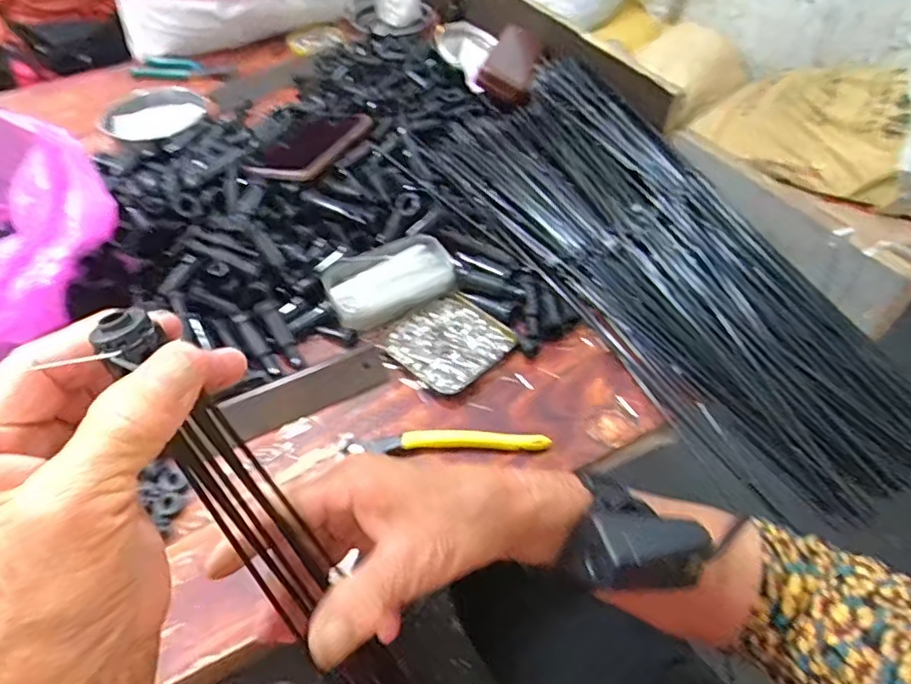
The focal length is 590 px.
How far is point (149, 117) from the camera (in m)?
0.756
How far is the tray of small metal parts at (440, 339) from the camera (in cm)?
55.2
